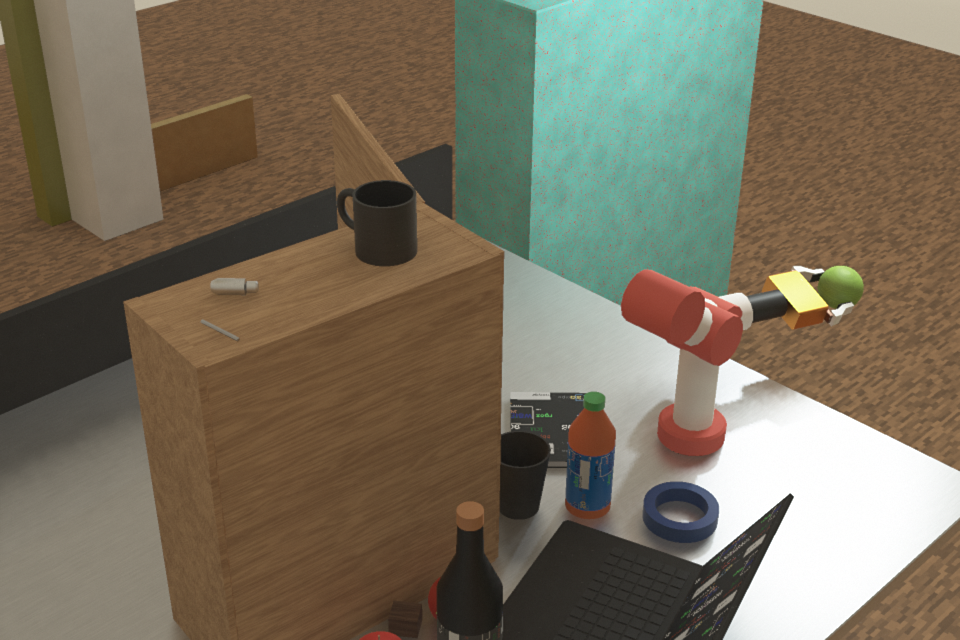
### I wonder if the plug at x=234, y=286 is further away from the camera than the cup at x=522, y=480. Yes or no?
no

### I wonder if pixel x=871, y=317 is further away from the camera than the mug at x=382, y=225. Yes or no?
yes

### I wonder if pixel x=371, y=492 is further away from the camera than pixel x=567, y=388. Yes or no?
no

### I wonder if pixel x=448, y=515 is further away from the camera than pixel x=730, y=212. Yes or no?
no

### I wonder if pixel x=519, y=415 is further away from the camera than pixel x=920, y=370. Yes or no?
no

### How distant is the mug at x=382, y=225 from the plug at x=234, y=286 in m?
0.18 m

